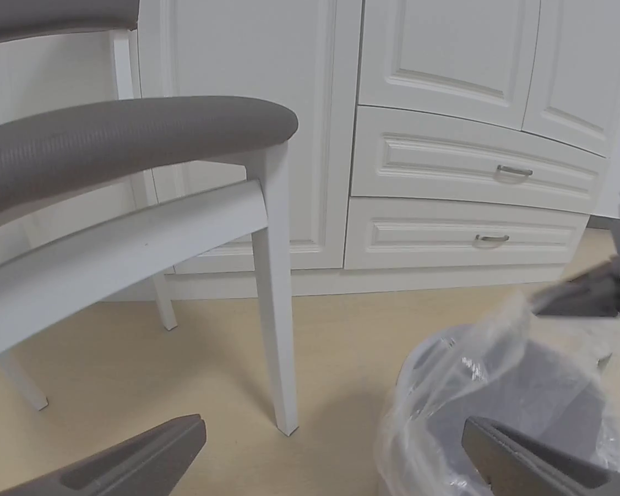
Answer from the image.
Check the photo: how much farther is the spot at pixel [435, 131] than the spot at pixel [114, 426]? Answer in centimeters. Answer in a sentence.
I'd say 15.9 cm.

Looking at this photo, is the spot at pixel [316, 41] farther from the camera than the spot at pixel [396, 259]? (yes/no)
no

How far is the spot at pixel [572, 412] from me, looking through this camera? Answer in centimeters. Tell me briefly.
Around 18.1 cm.

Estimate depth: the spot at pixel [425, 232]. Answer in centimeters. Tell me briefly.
Approximately 65.1 cm.

